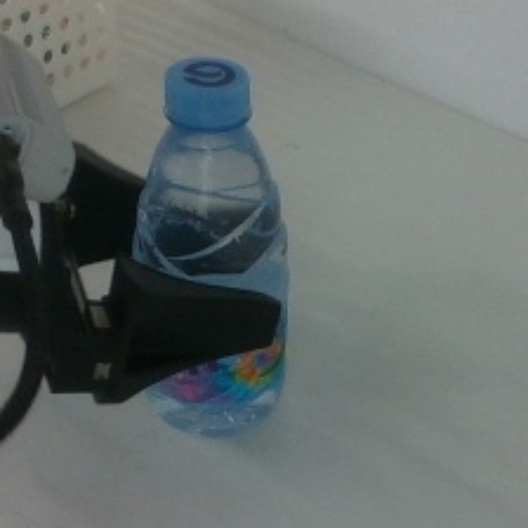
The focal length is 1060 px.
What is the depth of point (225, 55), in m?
0.760
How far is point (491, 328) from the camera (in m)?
0.539
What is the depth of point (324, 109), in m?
0.710
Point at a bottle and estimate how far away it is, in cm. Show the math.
Position in the image: (210, 232)
Endpoints: (132, 251), (285, 243)
Size in the image = sqrt((285 - 132)^2 + (251 - 243)^2) = 153 px
Actual size: about 5.9 cm
Distance from the camera = focal length * actual size / size in the image = 1060 * 5.9 / 153 = 40.9 cm
